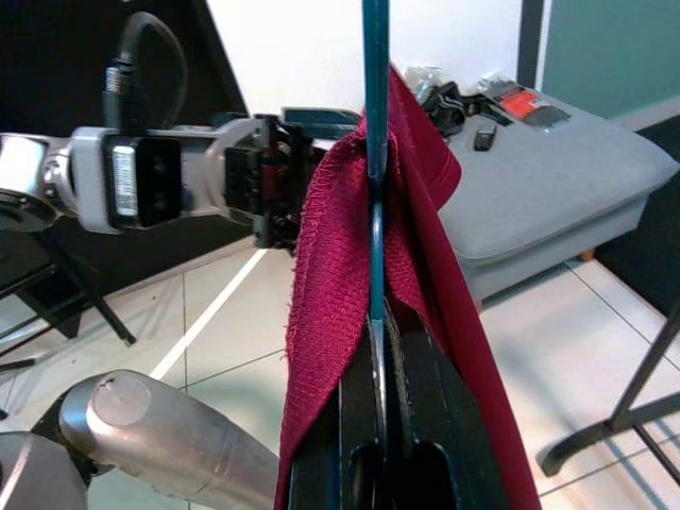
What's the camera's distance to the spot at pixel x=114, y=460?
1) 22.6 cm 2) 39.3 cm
2
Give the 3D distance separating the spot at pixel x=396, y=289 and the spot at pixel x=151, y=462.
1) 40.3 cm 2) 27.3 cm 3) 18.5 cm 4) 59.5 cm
1
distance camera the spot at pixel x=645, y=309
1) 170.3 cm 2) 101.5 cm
2
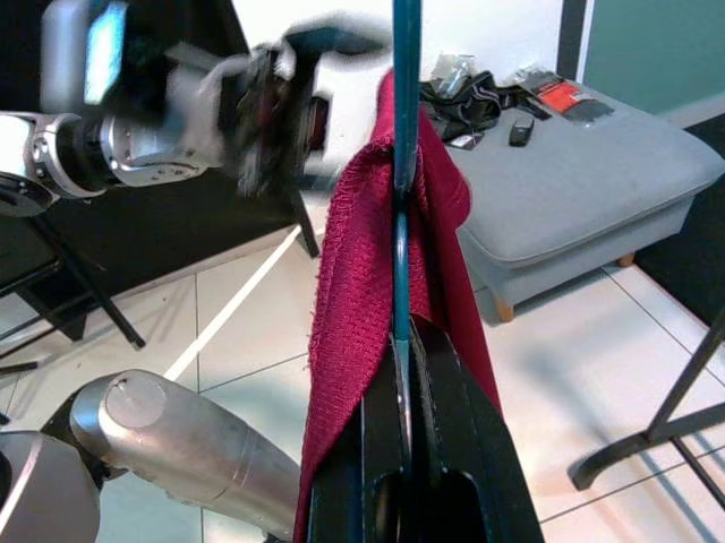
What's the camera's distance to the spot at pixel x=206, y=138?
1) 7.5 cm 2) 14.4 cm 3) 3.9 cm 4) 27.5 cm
4
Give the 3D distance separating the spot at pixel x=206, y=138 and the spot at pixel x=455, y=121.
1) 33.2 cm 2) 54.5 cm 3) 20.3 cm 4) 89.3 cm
4
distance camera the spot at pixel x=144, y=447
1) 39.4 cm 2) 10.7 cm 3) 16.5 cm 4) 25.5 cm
1
